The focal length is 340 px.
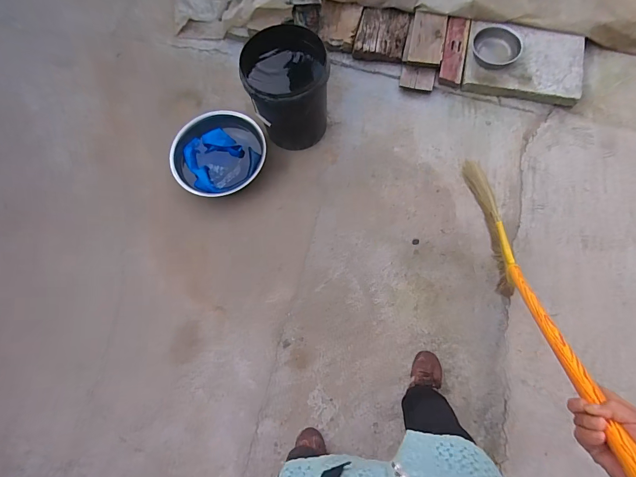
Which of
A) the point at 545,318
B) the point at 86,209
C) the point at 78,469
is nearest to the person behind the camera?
the point at 545,318

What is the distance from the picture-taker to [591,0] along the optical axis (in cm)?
149.7

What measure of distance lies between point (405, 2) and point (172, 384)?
1.724m

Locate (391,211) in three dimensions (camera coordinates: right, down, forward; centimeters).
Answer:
(28.3, -10.4, 133.0)

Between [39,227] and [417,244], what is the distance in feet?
4.473

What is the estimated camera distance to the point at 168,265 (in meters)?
1.248

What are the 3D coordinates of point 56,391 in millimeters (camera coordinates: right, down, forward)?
(-859, 504, 1135)

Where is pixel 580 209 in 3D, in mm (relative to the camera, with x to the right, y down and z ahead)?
(992, -110, 1306)

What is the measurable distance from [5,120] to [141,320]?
935 mm

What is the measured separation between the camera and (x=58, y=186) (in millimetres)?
1271

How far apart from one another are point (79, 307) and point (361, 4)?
1.630 metres

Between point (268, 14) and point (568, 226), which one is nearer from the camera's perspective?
point (568, 226)

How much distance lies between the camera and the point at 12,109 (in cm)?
131.7

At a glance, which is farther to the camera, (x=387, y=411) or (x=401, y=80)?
(x=401, y=80)

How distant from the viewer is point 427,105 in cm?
145.3

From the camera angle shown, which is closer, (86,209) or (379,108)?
(86,209)

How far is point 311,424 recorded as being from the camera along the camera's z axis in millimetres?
1106

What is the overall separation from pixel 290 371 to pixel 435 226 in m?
0.745

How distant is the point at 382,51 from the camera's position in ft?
4.751

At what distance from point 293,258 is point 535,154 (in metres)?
1.057

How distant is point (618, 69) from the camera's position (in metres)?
1.523

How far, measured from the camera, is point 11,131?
1294 millimetres

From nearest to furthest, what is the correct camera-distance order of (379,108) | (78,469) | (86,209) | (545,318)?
(545,318)
(78,469)
(86,209)
(379,108)
